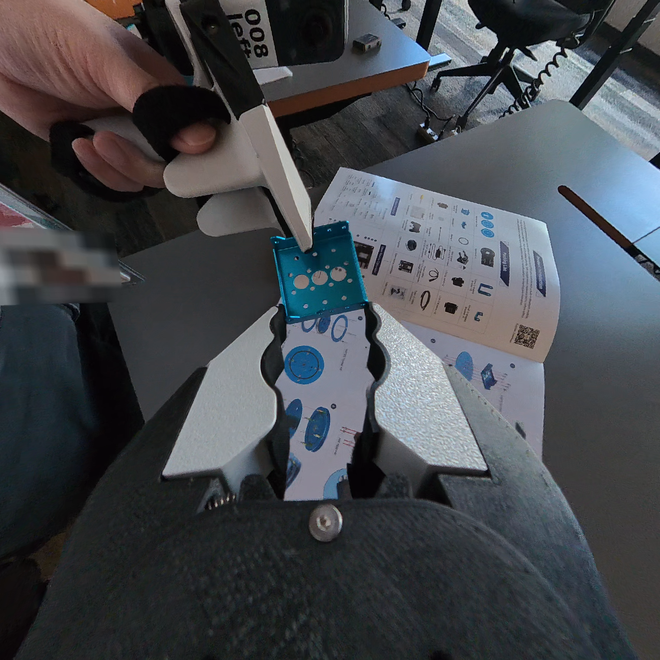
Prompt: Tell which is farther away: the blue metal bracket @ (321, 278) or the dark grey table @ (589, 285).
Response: the dark grey table

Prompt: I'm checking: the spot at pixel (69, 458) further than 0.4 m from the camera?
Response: no

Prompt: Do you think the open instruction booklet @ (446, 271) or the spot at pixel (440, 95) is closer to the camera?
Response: the open instruction booklet @ (446, 271)

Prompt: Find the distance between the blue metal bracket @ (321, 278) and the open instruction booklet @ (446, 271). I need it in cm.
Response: 21.3 cm

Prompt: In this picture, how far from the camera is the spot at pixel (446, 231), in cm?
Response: 33.4 cm

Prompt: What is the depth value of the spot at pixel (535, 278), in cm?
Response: 30.5 cm

